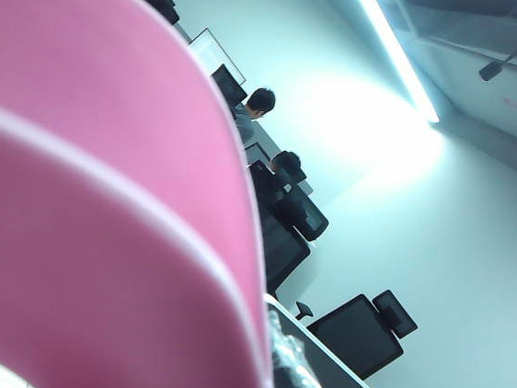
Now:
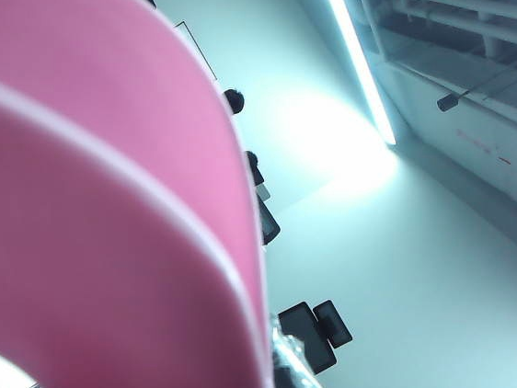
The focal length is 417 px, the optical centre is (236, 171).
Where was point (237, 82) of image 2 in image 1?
[267, 81]
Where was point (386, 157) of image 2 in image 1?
[430, 137]
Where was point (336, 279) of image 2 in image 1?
[392, 267]
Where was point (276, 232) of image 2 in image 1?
[325, 225]
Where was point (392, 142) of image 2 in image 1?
[435, 120]
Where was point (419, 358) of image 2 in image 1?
[491, 341]
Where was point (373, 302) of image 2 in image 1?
[435, 287]
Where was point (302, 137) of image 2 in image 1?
[339, 127]
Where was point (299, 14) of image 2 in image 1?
[321, 3]
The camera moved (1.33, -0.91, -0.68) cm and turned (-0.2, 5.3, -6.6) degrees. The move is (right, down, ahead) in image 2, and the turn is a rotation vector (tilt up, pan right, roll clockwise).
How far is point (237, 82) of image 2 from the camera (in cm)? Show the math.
Match in image 1: (267, 81)
Lens distortion: small
Without the rotation = (267, 81) rotated by (0.2, -5.3, 6.6) degrees = (239, 82)
Shift in x = 239 - 237 = 2 px, too small to triangulate
Depth by eye: about 448.5 cm
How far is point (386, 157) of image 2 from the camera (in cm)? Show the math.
Match in image 1: (430, 137)
Lens distortion: small
Without the rotation = (430, 137) rotated by (0.2, -5.3, 6.6) degrees = (388, 156)
Shift in x = 388 - 386 = 2 px, too small to triangulate
Depth by eye: about 452.2 cm
